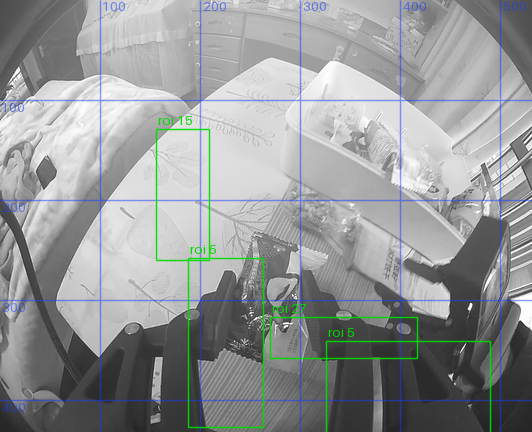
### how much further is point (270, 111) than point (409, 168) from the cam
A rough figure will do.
14 centimetres

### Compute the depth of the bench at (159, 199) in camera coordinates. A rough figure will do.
22 centimetres

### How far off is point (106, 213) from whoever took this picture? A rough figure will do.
21 centimetres

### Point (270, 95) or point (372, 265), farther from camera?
point (270, 95)

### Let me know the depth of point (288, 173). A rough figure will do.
25 centimetres

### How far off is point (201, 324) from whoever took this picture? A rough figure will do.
7 centimetres

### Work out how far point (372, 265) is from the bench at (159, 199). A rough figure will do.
27 centimetres

